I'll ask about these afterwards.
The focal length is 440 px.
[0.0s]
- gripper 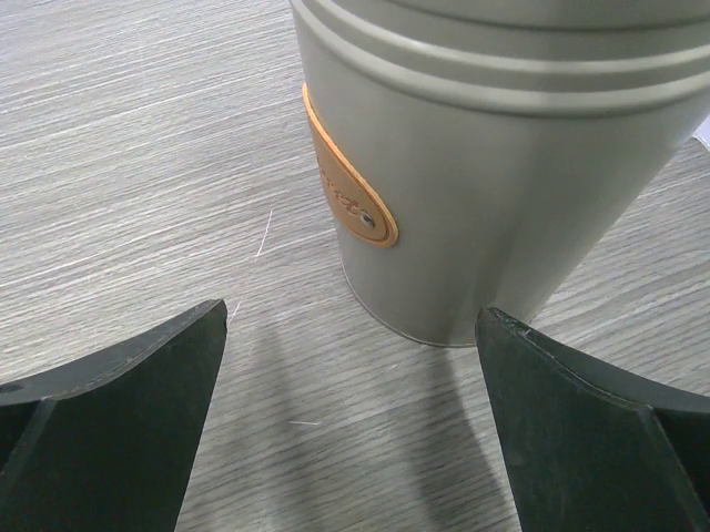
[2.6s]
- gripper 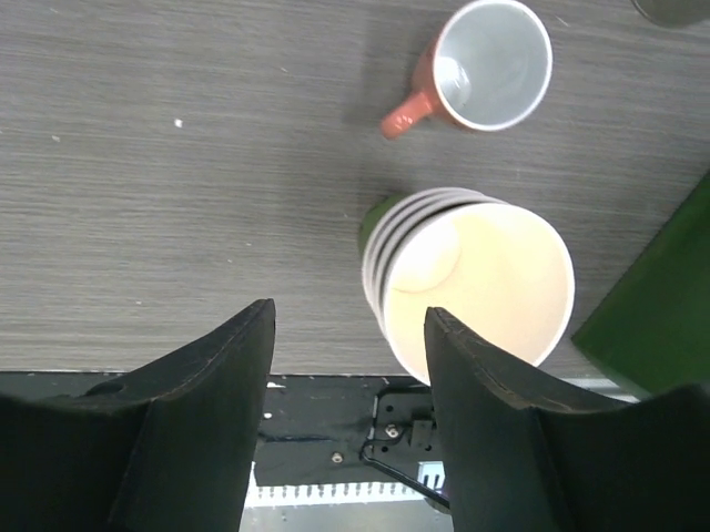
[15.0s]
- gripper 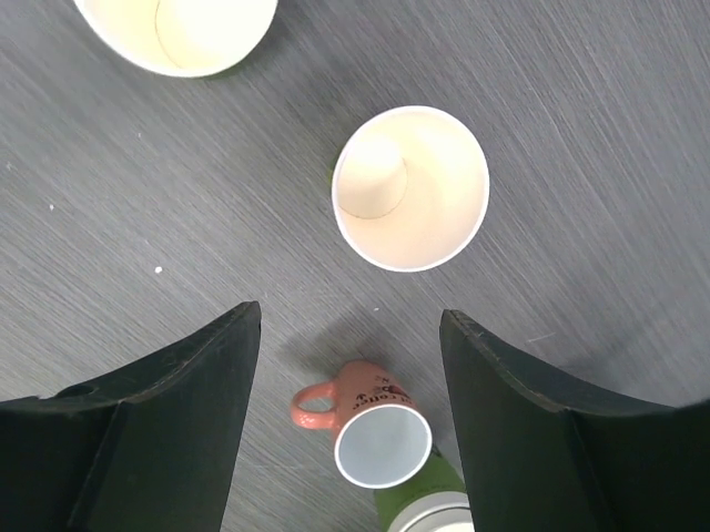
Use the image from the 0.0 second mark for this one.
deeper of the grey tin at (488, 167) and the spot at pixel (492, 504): the spot at pixel (492, 504)
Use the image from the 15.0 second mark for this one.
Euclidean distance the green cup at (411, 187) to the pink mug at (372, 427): 19.5 centimeters
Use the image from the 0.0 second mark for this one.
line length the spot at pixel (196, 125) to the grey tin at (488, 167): 21.9 centimeters
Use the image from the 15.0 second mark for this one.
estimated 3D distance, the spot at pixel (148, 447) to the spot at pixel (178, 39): 29.0 centimeters
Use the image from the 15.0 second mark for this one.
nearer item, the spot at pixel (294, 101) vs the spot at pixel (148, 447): the spot at pixel (148, 447)
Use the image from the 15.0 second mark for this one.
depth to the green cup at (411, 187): 33.0 centimeters
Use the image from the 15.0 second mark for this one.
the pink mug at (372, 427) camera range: 35.5 centimeters
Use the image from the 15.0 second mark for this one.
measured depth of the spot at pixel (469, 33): 32.3 centimeters
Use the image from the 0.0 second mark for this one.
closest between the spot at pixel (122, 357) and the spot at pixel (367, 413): the spot at pixel (122, 357)
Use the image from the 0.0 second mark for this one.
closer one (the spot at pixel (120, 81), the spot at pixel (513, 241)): the spot at pixel (513, 241)
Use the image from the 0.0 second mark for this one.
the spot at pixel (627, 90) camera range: 7.0 centimeters
